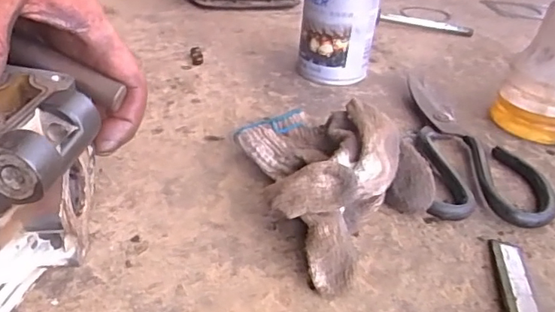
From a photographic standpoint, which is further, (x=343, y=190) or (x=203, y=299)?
(x=343, y=190)

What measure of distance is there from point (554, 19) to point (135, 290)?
0.367m

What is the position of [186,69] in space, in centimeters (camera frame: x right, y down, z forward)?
(-8.8, -8.2, 49.3)

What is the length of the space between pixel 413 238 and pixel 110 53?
0.204 meters

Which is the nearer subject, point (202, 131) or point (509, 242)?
point (509, 242)

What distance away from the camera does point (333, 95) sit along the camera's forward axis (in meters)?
0.470

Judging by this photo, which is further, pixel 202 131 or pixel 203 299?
pixel 202 131

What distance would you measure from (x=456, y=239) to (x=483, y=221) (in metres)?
0.029

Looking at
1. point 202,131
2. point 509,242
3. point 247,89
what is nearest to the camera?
point 509,242

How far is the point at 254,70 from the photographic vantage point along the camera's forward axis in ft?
1.679

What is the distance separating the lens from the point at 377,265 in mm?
289

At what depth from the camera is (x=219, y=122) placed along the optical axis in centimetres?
40.8

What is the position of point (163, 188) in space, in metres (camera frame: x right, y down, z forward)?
(-0.073, 0.021, 0.324)

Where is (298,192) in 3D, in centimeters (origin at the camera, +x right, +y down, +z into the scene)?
(1.1, 2.0, 28.0)

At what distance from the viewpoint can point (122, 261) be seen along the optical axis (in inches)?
10.44

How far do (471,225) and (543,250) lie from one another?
0.042 m

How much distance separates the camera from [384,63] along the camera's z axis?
552 mm

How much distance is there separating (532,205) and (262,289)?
209 millimetres

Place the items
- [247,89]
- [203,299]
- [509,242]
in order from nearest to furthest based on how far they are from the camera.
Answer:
1. [203,299]
2. [509,242]
3. [247,89]

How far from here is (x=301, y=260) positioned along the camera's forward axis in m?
0.283

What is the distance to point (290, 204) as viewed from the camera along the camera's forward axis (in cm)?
27.9

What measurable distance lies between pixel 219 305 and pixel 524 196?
0.237 m

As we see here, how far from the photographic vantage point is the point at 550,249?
1.063 feet
